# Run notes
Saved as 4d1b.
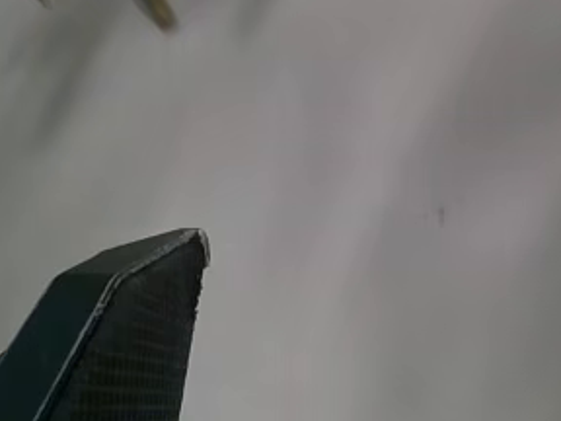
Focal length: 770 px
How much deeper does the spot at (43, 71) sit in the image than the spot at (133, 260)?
About 187 mm further away.

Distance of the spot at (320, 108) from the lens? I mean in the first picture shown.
Maybe 200 mm.

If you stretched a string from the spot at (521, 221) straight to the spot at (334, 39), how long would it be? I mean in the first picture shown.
Around 75 mm, point to point.

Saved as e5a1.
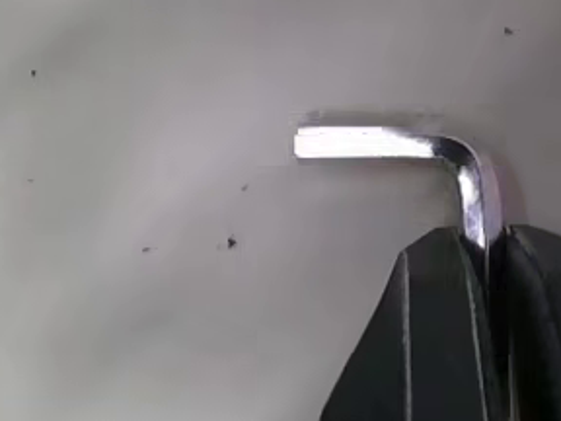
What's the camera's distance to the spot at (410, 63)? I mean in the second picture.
The spot at (410, 63) sits about 105 mm away.

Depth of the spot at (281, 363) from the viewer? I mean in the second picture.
Depth: 102 mm.

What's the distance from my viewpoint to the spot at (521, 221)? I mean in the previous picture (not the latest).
Maybe 161 mm.

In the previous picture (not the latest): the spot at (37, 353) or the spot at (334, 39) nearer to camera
The spot at (37, 353) is closer to the camera.

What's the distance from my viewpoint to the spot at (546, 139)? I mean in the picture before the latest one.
That's 164 mm.

